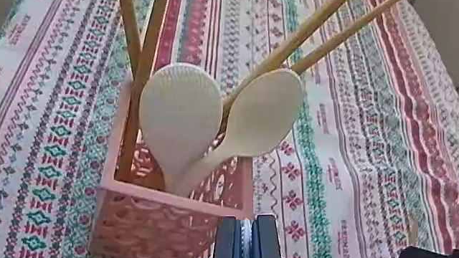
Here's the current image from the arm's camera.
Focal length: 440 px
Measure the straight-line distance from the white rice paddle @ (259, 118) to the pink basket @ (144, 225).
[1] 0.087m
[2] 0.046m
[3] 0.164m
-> 1
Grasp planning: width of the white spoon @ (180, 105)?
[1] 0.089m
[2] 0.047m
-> 2
